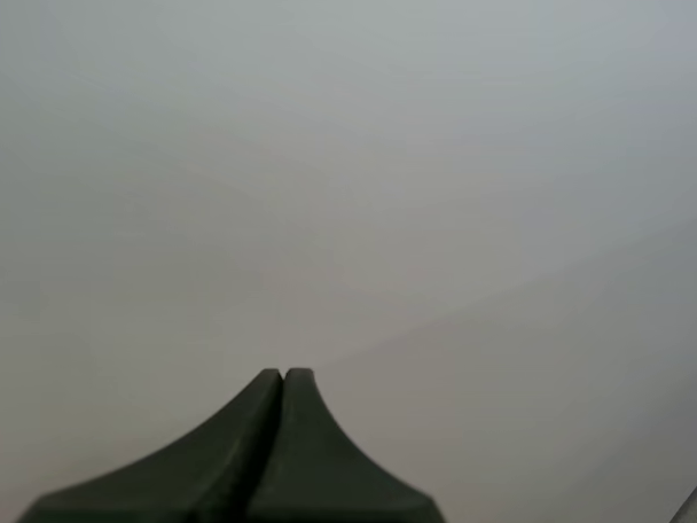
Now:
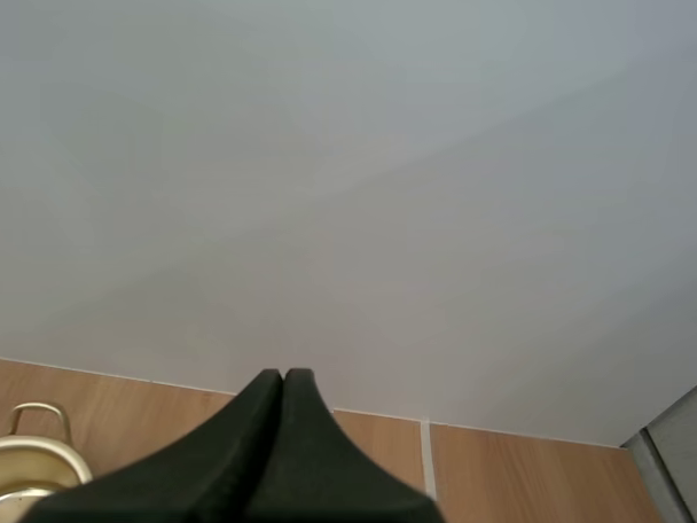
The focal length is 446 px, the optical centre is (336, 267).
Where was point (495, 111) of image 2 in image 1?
[417, 315]
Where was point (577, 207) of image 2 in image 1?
[498, 392]
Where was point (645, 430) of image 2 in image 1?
out of view
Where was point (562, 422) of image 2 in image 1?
out of view
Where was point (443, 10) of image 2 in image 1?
[367, 241]
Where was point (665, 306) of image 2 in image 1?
[596, 483]
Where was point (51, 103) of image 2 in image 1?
[23, 300]
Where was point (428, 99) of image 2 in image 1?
[360, 304]
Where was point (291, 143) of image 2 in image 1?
[241, 338]
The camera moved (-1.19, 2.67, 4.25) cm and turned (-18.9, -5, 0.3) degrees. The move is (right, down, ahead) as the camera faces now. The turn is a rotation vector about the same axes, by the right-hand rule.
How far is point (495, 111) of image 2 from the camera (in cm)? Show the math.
In image 1: (417, 315)
Lens distortion: small
Corrected for the turn = (417, 315) rotated by (18.9, 5, -0.3) degrees = (460, 165)
Parallax in y = 165 - 111 = 54 px
Pixels from centre = 165 - 267 = -102 px
Depth = (focal length * move down - pixels from centre * move ahead) / parallax = (446 * 2.67 - (-102) * 4.25) / 54 = (1190.82 - (-433.5)) / 54 = 1624.32 / 54 = 30.1 cm
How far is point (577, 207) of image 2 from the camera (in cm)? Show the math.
In image 1: (498, 392)
Lens distortion: small
Corrected for the turn = (498, 392) rotated by (18.9, 5, -0.3) degrees = (537, 242)
Parallax in x = 537 - 577 = -40 px
Pixels from centre = 537 - 336 = 201 px
Depth = (focal length * move right - pixels from centre * move ahead) / parallax = (446 * (-1.19) - 201 * 4.25) / (-40) = (-530.74 - 854.25) / (-40) = -1384.99 / (-40) = 34.6 cm
